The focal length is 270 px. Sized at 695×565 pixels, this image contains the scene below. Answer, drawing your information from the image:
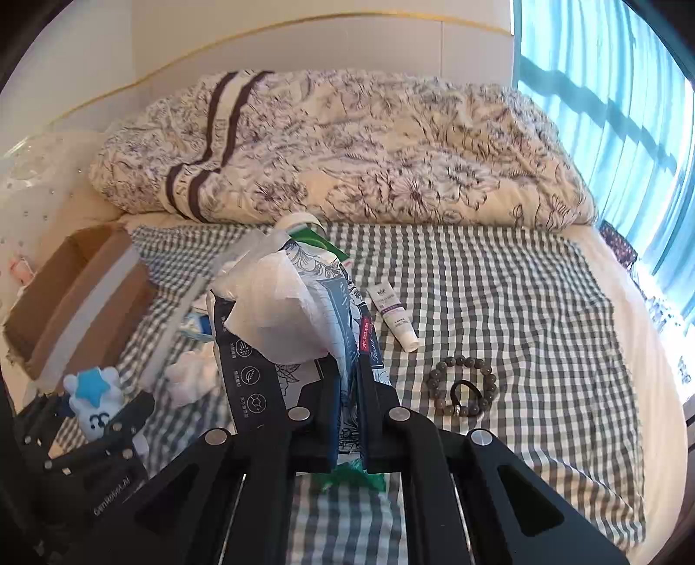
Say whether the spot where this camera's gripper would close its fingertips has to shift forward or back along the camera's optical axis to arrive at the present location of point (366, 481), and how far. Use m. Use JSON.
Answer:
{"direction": "forward", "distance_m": 0.061}

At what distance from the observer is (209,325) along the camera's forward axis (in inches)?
12.39

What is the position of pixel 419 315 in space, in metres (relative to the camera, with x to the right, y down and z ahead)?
(0.090, 0.030, 0.327)

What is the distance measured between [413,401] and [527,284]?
25.3cm

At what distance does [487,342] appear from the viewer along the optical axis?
0.289 m

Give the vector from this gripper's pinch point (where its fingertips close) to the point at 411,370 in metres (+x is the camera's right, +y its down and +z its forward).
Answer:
(0.068, 0.049, 0.150)

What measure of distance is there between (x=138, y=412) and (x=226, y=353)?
9.2 cm

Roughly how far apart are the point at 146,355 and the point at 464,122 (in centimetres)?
75.4

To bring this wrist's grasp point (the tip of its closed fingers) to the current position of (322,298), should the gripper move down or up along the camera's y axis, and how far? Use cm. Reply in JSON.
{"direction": "up", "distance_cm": 3.4}

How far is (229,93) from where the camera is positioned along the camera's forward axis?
0.603 m

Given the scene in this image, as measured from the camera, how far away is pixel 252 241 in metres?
0.360

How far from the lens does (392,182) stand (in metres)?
0.437

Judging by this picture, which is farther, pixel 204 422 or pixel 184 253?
pixel 184 253

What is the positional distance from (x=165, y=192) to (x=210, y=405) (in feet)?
1.746

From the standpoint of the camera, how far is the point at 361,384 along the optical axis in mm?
97

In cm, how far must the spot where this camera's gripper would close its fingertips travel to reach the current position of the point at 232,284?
7.4

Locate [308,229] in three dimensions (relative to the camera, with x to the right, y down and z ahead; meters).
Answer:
(-0.052, -0.082, 0.343)

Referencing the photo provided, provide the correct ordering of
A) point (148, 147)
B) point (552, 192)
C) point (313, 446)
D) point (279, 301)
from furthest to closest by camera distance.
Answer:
point (148, 147)
point (552, 192)
point (279, 301)
point (313, 446)

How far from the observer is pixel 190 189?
19.53 inches

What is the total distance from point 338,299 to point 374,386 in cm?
4.3

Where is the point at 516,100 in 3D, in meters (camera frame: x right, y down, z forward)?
(0.460, -0.521, 0.479)

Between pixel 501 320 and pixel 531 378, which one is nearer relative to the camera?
pixel 531 378

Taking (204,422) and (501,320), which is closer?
(204,422)

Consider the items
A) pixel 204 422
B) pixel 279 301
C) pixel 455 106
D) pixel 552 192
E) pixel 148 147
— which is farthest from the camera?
pixel 148 147

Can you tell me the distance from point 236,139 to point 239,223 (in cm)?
33.3

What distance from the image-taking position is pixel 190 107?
616 millimetres

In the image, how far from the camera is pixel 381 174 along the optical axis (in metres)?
0.446
